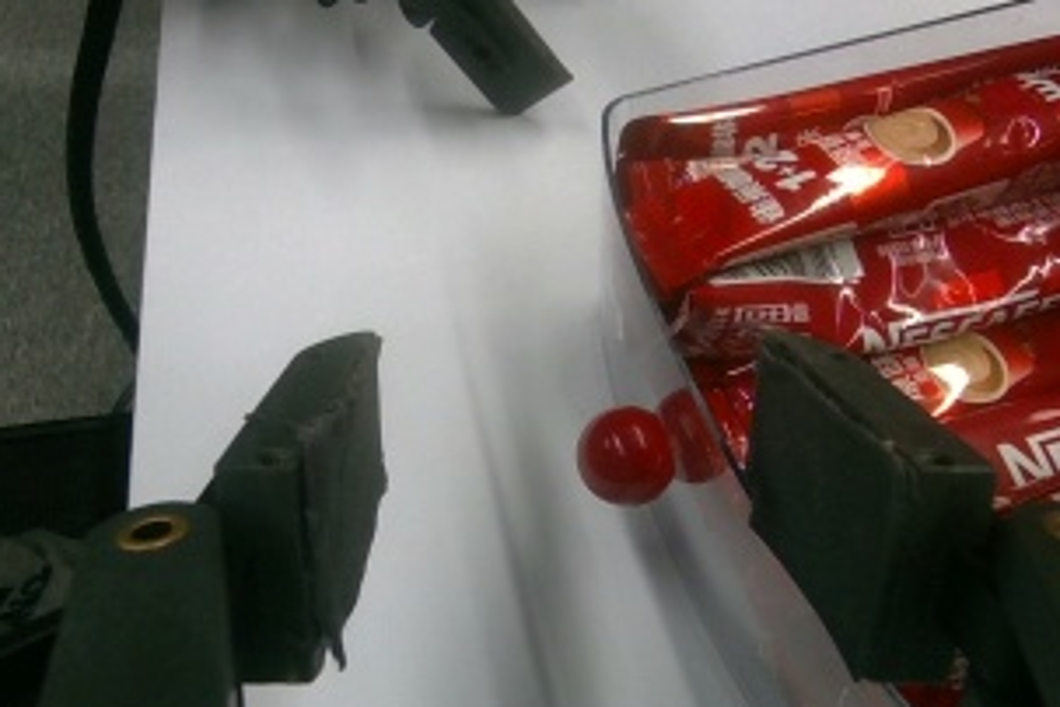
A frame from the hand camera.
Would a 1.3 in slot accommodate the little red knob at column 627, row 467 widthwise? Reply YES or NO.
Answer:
YES
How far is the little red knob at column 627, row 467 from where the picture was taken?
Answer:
About 4.8 in
